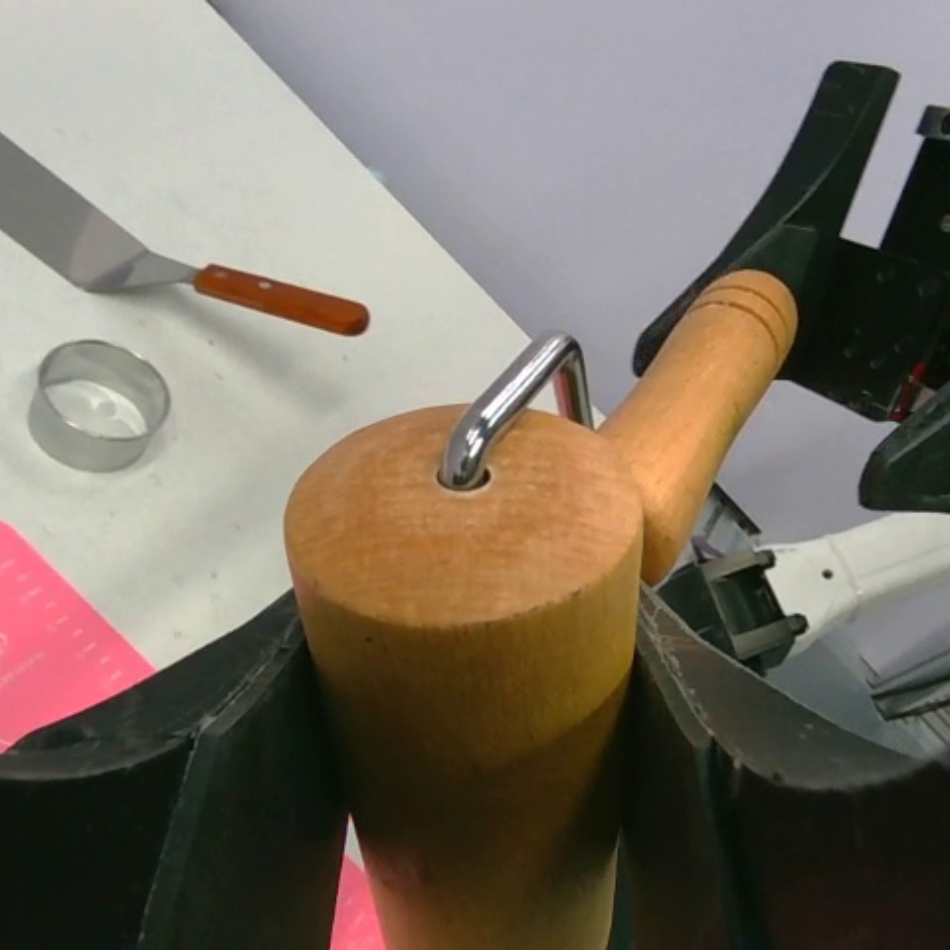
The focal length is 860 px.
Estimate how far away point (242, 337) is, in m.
0.607
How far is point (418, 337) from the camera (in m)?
0.730
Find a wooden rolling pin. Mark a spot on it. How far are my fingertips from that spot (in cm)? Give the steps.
Where the fingertips would meet: at (487, 583), depth ≈ 14.9 cm
Wooden rolling pin: at (468, 588), depth ≈ 8.5 cm
Forward = object depth − fingertip depth = 8.5 − 14.9 = -6.4 cm
Right of the fingertips ≈ 0.0 cm
Down from the fingertips ≈ -0.7 cm
Distance = √(forward² + right² + down²) = √((-6.4)² + 0.0² + (-0.7)²) = 6.4 cm
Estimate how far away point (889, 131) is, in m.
0.664
